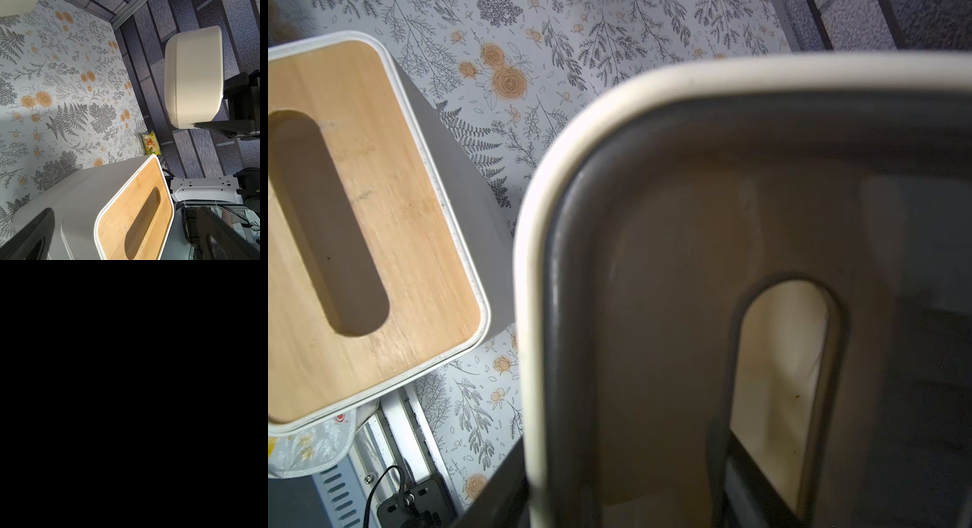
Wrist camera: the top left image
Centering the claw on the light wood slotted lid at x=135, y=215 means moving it 2 cm to the right and 9 cm down.
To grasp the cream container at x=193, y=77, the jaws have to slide right.
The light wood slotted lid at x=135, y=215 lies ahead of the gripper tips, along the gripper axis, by 6 cm.
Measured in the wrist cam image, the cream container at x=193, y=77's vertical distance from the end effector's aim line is 6 cm up.
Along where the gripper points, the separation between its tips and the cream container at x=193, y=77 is 14 cm.
